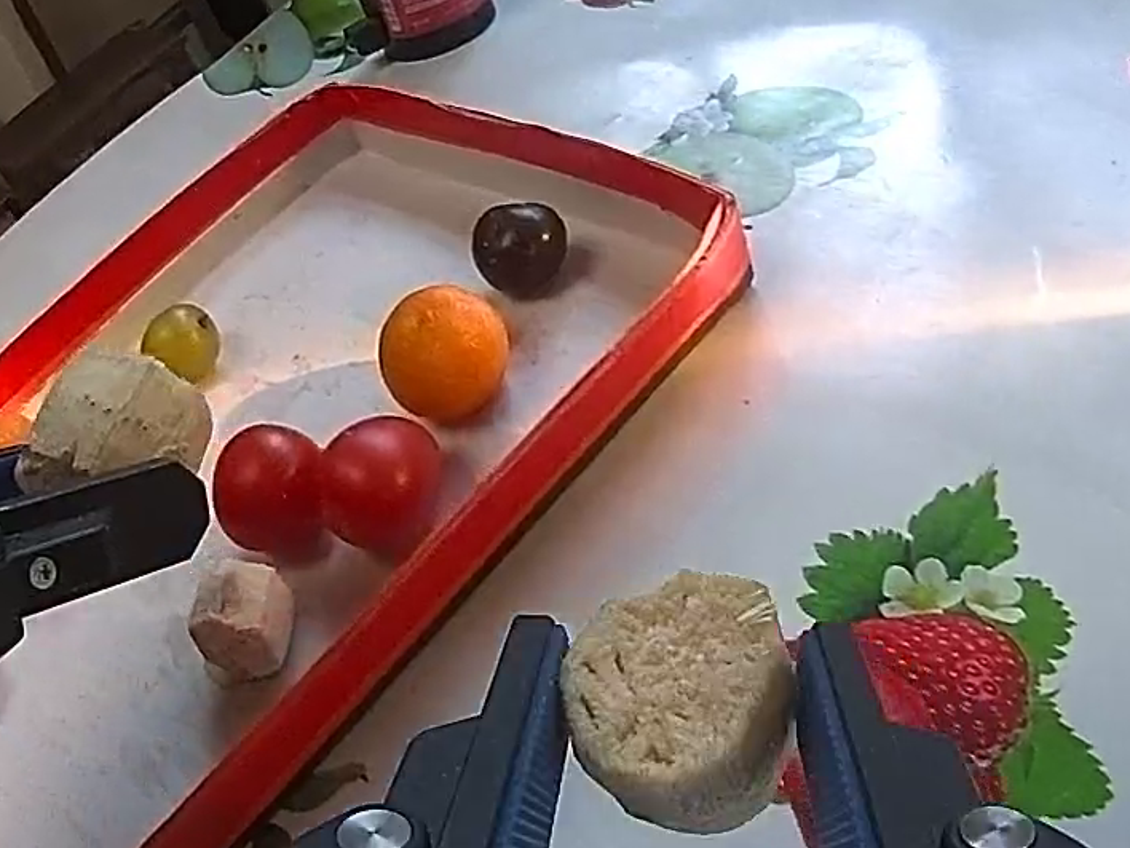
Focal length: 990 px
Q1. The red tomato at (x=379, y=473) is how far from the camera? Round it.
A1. ~0.22 metres

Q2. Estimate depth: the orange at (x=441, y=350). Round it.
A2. ~0.24 metres

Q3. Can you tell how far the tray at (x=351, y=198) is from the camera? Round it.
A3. ~0.35 metres

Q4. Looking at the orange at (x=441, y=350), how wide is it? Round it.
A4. ~0.03 metres

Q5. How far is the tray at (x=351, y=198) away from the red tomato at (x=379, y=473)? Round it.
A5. ~0.16 metres

